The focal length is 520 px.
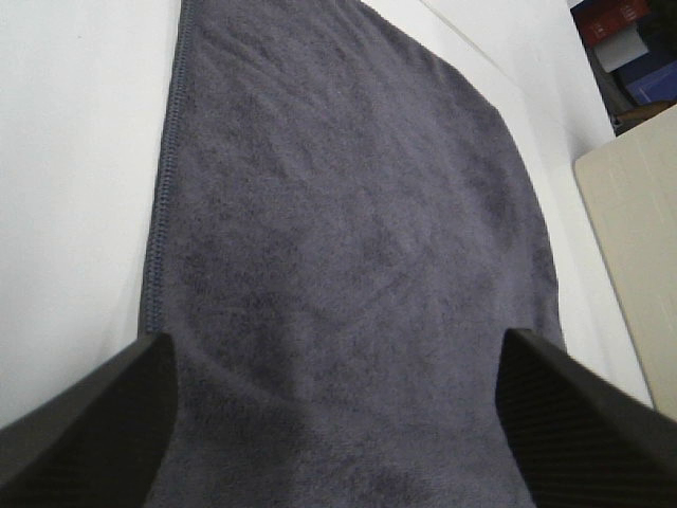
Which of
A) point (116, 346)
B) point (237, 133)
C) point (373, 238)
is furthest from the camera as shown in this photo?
point (373, 238)

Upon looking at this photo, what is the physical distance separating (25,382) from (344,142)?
198mm

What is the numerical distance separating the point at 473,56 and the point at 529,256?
21.1 centimetres

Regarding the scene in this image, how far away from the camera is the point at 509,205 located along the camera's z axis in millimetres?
430

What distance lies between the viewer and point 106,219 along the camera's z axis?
179 millimetres

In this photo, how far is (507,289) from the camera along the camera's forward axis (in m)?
0.372

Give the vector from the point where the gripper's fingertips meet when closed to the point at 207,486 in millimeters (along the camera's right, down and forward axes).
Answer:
(-41, 49, 46)

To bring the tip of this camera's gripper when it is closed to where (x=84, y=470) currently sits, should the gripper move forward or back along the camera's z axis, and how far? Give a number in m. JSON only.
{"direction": "back", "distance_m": 0.042}

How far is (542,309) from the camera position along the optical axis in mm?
394

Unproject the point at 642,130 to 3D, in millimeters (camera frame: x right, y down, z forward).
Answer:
(327, -107, 564)

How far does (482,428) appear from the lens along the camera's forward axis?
0.287m

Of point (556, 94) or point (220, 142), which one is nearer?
point (220, 142)

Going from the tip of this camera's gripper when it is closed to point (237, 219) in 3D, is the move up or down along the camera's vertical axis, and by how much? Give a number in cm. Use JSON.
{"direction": "up", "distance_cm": 3.6}

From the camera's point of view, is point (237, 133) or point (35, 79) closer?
point (35, 79)

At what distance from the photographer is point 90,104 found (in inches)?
7.52

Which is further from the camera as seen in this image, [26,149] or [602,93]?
[602,93]

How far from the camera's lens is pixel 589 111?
78.6 centimetres

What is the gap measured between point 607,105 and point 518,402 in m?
4.874

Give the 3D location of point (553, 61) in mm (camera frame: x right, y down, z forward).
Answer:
(306, -238, 742)

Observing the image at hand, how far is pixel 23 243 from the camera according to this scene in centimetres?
15.7

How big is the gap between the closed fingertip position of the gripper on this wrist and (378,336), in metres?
0.135

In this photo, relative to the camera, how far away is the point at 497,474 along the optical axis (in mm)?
280

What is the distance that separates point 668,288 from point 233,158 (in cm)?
47.7

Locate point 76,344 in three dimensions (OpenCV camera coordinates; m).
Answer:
(-0.078, 0.034, 0.157)

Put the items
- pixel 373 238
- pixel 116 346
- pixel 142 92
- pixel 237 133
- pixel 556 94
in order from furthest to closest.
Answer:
pixel 556 94, pixel 373 238, pixel 237 133, pixel 142 92, pixel 116 346

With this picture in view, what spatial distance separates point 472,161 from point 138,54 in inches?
10.72

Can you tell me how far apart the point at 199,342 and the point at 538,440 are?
11.9 centimetres
